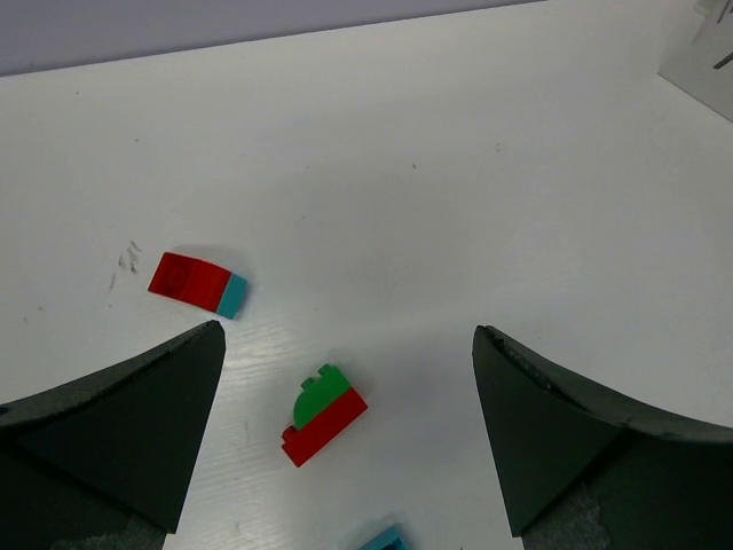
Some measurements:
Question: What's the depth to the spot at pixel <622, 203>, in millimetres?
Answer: Roughly 413 millimetres.

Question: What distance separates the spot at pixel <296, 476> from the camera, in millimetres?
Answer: Roughly 331 millimetres.

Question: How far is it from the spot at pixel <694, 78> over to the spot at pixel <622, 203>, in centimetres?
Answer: Roughly 15.1 centimetres.

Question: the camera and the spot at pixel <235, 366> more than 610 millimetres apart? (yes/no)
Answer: No.

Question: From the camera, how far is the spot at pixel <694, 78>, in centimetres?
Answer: Roughly 43.2 centimetres.

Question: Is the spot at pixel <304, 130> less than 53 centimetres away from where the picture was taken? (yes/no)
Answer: Yes.

